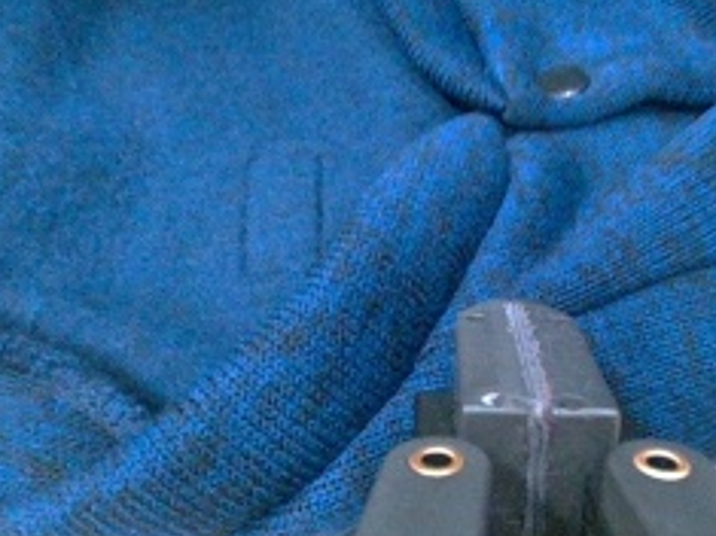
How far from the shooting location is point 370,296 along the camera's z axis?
0.102 meters

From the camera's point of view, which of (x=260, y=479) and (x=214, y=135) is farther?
(x=214, y=135)

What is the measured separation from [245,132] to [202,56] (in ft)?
0.098

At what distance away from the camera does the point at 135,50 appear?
191mm

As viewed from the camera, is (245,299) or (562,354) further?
(245,299)

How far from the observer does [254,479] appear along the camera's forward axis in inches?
3.78

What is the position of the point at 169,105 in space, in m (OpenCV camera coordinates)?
(-0.048, -0.042, 0.182)

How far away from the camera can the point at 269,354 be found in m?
0.097

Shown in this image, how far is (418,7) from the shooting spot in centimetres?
16.4

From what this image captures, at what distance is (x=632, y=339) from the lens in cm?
9.7

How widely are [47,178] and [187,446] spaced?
0.101m

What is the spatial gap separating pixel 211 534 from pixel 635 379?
0.066m

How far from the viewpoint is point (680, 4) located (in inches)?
5.96

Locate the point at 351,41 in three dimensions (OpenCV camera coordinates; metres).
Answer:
(-0.001, -0.059, 0.176)

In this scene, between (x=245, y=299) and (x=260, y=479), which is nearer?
(x=260, y=479)

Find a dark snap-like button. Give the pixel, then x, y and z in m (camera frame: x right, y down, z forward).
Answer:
[562, 83], at (0.047, -0.042, 0.149)

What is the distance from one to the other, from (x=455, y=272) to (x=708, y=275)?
5.0 cm

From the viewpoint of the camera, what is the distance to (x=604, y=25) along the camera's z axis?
15.5 cm
